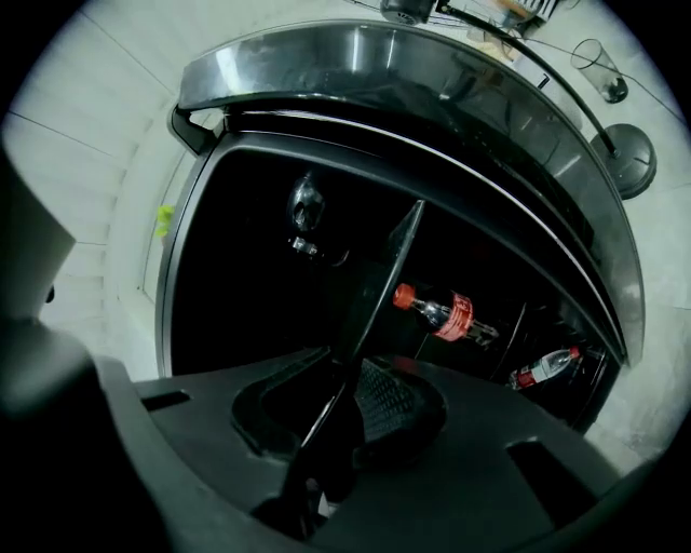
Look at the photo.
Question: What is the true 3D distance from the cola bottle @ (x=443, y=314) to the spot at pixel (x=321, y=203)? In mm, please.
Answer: 178 mm.

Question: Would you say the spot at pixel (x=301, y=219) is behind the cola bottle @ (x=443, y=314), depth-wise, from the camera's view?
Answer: No.

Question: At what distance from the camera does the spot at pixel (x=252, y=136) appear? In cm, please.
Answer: 8.6 cm.

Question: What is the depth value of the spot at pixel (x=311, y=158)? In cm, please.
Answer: 8.6 cm.

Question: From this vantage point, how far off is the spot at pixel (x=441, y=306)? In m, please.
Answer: 0.176 m.

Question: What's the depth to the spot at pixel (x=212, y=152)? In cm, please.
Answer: 9.0 cm.

